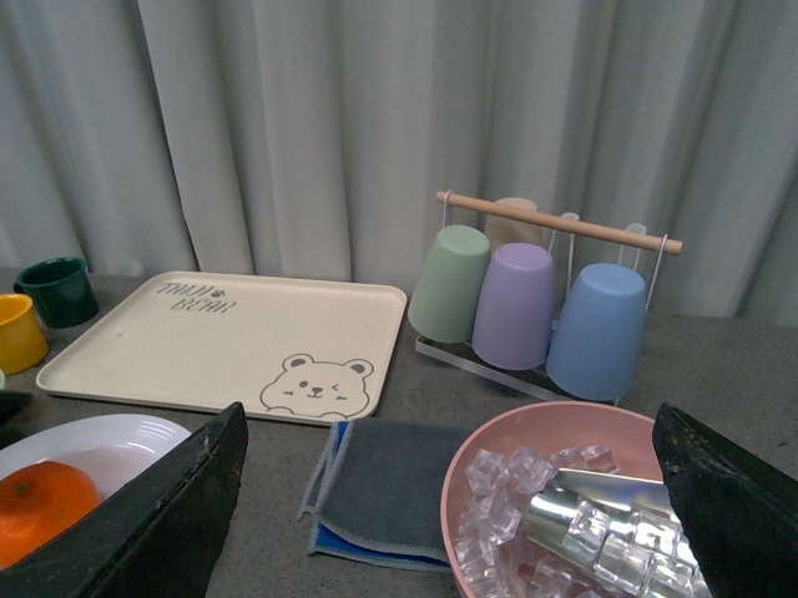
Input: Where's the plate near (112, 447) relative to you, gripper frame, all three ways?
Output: Left 26.7 centimeters, down 26.4 centimeters, forward 24.3 centimeters.
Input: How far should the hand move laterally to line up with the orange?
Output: Left 26.4 centimeters.
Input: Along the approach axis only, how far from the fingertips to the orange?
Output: Approximately 16.0 centimeters.
